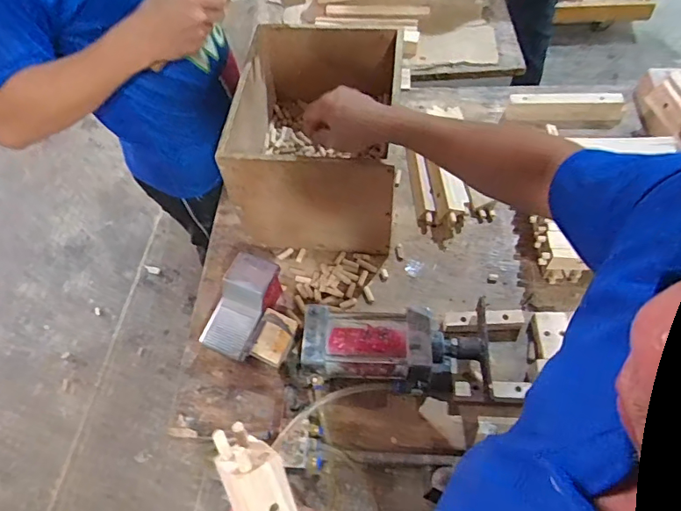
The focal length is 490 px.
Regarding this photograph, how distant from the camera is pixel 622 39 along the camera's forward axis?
2287 millimetres

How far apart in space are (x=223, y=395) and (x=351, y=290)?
26.9 centimetres

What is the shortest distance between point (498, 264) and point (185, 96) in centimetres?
62.5

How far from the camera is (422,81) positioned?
1.121 metres

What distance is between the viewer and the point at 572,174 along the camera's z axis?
46.6 cm

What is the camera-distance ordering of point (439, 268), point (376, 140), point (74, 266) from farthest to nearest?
point (74, 266) > point (439, 268) > point (376, 140)

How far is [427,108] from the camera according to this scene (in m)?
1.055

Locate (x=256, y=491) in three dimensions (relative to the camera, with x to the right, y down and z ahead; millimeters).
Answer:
(-72, 201, 417)

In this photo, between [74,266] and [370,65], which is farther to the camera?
[74,266]

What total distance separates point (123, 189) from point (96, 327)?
0.630 m

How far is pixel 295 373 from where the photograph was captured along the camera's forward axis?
2.585 ft

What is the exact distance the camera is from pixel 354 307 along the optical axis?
32.32 inches

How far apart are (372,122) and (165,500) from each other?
1307mm

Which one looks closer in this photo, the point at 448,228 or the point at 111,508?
the point at 448,228

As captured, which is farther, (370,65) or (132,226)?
(132,226)

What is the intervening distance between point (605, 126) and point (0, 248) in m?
2.140

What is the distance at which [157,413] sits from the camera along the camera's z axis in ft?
5.209

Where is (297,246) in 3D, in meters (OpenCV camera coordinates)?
(-0.080, -0.017, 0.895)

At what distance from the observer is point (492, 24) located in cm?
117.4

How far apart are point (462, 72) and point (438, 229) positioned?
0.447 m

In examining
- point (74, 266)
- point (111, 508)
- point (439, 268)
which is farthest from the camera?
point (74, 266)

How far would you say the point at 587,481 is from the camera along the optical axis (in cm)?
26.4

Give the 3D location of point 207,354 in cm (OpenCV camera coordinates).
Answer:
(-21.9, 16.3, 80.7)
